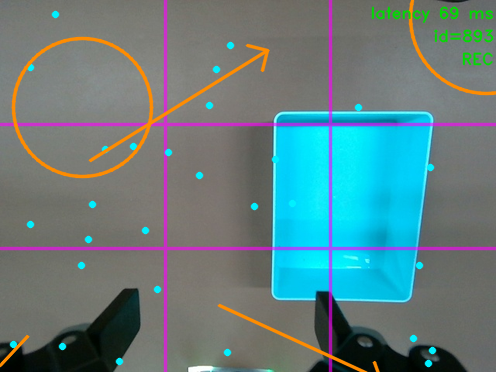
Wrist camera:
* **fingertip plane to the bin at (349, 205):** 39.6 cm
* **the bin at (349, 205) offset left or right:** right 20.0 cm
